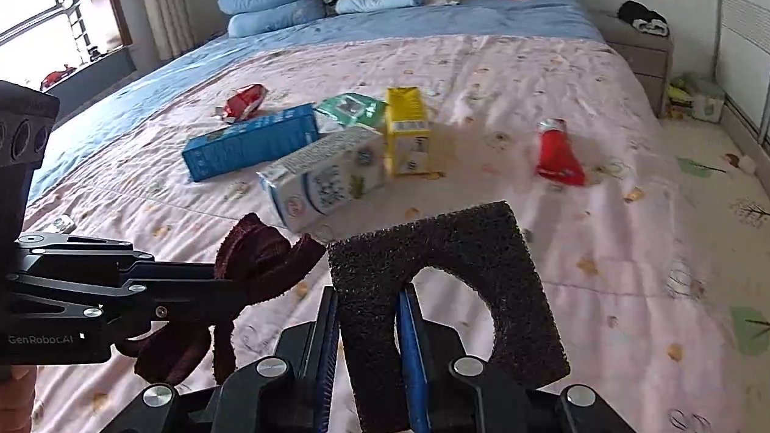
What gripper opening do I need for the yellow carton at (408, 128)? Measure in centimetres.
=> The yellow carton at (408, 128): about 4.0 centimetres.
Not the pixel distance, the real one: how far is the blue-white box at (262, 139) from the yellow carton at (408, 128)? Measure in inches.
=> approx 7.5 inches
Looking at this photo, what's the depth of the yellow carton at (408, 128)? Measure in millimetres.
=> Somewhere near 348 millimetres.
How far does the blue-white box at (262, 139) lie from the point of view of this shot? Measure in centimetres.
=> Roughly 44.1 centimetres from the viewpoint.
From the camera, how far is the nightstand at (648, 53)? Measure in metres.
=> About 1.221 metres.
